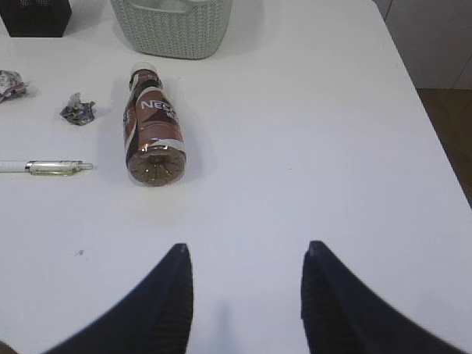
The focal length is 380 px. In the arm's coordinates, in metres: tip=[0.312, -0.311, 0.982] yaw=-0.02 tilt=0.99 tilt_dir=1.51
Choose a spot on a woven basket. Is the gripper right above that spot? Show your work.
Woven basket: pixel (172, 35)
Spot straight below the gripper: (224, 351)
Gap right in the image: about -0.075 m
Gap up in the image: about 0.373 m
Image right, in the arm's axes = (cos(yaw), sin(yaw)) = (cos(-0.02), sin(-0.02)) = (1.000, -0.020)
Image up, in the arm's axes = (-sin(yaw), cos(yaw)) = (0.020, 1.000)
Move = gap right * image right + gap up * image up = -0.075 * (1.000, -0.020) + 0.373 * (0.020, 1.000) = (-0.068, 0.374) m
New position = tip + move = (0.312, -0.311) + (-0.068, 0.374) = (0.244, 0.063) m
Length of the move = sqrt((-0.068)^2 + 0.374^2) = 0.380 m
Lined up (within 0.02 m)? 0.380 >= 0.02, so no
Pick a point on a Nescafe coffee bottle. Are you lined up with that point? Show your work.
Nescafe coffee bottle: pixel (154, 129)
Spot straight below the gripper: (224, 351)
Gap right in the image: about -0.073 m
Gap up in the image: about 0.190 m
Image right, in the arm's axes = (cos(yaw), sin(yaw)) = (cos(-0.02), sin(-0.02)) = (1.000, -0.020)
Image up, in the arm's axes = (-sin(yaw), cos(yaw)) = (0.020, 1.000)
Move = gap right * image right + gap up * image up = -0.073 * (1.000, -0.020) + 0.190 * (0.020, 1.000) = (-0.069, 0.191) m
New position = tip + move = (0.312, -0.311) + (-0.069, 0.191) = (0.243, -0.120) m
Length of the move = sqrt((-0.069)^2 + 0.191^2) = 0.203 m
Lined up (within 0.02 m)? 0.203 >= 0.02, so no
